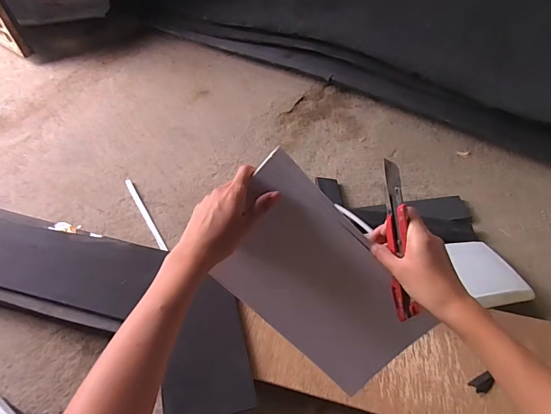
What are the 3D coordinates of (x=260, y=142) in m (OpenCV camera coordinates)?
(-0.043, -0.188, 1.095)

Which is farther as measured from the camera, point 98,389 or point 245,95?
point 245,95

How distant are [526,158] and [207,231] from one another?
0.990 metres

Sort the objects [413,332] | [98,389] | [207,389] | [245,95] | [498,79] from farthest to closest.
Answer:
[245,95] → [498,79] → [207,389] → [413,332] → [98,389]

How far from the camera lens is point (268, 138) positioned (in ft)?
3.609

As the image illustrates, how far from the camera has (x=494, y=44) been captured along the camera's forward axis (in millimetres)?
1043

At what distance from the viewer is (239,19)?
1.352 m

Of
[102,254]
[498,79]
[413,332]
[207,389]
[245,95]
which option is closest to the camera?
[413,332]

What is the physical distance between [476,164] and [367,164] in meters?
0.287

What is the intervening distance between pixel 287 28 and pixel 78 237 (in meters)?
0.929

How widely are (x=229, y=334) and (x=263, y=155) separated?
0.553 meters

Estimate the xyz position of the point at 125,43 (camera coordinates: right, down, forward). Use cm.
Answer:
(-59.7, -64.9, 149.7)

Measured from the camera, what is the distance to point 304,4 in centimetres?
133.8

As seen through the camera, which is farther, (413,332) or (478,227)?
(478,227)

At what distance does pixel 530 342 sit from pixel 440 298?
0.445 m

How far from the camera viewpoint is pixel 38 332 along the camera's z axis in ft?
2.528

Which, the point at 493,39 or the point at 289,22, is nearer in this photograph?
the point at 493,39

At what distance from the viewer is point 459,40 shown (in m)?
1.083

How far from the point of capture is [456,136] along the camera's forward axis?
107.6 centimetres

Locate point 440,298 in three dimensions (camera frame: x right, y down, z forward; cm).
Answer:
(15.5, 8.6, 35.5)

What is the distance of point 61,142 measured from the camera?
1140 mm

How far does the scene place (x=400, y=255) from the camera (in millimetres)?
407

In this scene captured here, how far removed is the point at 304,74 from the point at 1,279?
3.305 feet
